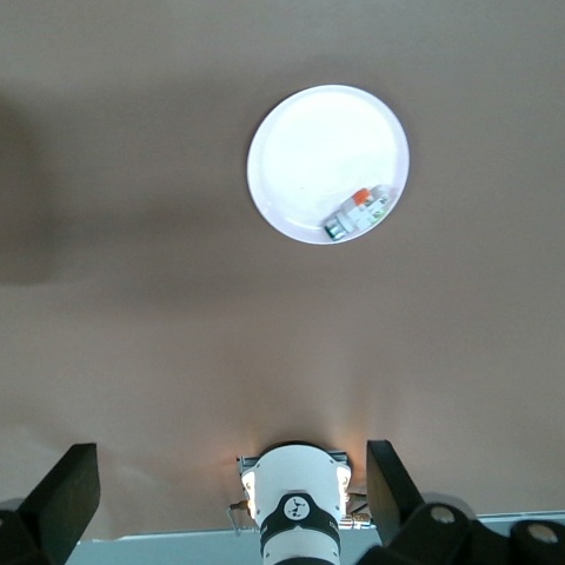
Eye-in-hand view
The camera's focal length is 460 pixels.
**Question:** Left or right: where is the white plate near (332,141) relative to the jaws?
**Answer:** Right.

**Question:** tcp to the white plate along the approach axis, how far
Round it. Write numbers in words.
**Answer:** Thirty-eight centimetres.

